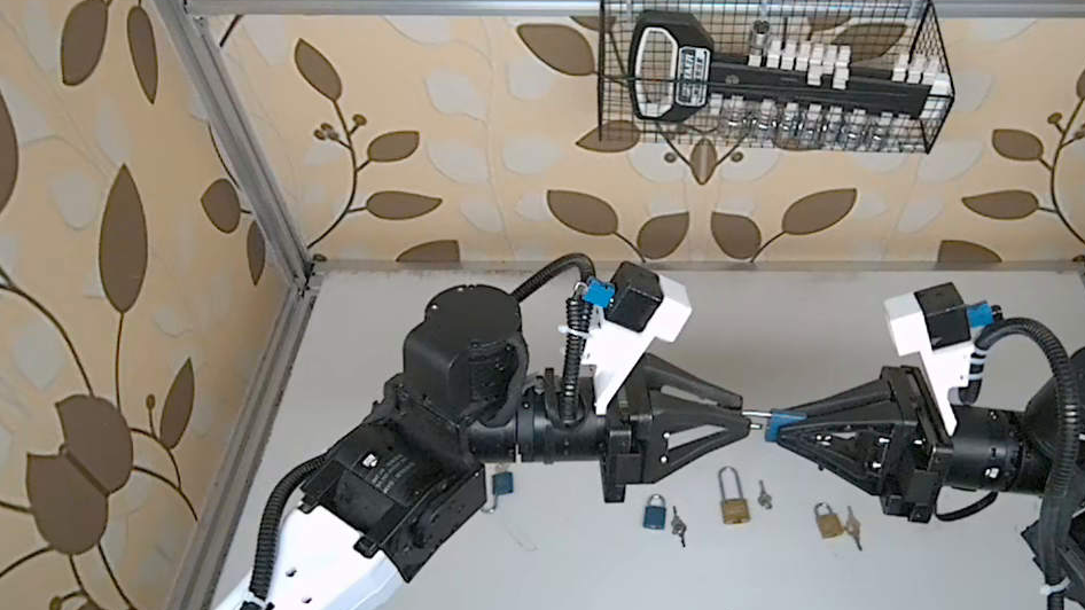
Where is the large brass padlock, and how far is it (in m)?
(735, 509), 0.972 m
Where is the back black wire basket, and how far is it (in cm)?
(751, 52), 83.2 cm
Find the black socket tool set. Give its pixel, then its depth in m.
(783, 88), 0.847 m
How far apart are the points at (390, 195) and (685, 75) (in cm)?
51.2
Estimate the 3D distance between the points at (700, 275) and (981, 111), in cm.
43.4
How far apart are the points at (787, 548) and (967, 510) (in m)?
0.337
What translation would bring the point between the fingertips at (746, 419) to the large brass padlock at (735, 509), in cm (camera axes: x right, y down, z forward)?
3.3, 13.5, 39.0
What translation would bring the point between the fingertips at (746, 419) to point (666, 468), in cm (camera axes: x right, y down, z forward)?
-5.5, 3.1, -1.9
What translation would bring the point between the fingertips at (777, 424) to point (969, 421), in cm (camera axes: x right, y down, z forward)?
12.5, -0.4, -1.9
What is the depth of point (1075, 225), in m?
1.208
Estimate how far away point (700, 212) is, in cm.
120.1
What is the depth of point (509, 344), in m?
0.489
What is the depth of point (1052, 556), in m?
0.533
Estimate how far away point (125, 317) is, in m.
0.885
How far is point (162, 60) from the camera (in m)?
0.952
